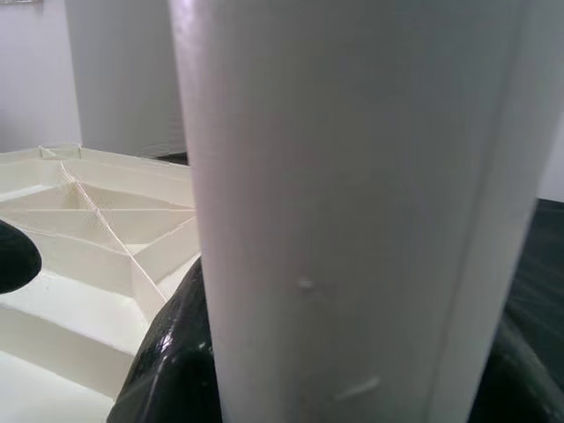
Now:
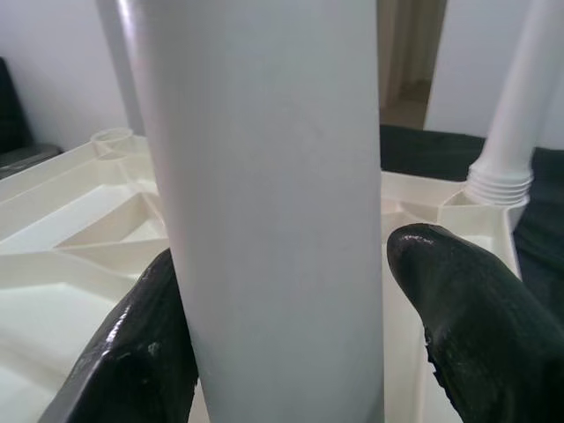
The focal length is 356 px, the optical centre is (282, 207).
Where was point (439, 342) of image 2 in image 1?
on the gripper
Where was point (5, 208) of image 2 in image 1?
out of view
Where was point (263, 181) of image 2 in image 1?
out of view
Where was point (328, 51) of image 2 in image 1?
out of view
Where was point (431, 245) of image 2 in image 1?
on the gripper
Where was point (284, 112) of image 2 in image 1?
out of view
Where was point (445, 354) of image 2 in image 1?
on the gripper
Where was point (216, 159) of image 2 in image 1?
out of view
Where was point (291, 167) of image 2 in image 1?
out of view
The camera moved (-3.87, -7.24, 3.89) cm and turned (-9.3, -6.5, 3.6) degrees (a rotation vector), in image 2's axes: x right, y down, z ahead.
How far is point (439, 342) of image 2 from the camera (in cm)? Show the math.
Same point in image 1: it moves with the camera, so can't triangulate
Depth ~ 7.2 cm
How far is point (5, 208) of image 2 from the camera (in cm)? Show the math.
Same point in image 1: out of view, so can't triangulate
Depth ~ 35.4 cm
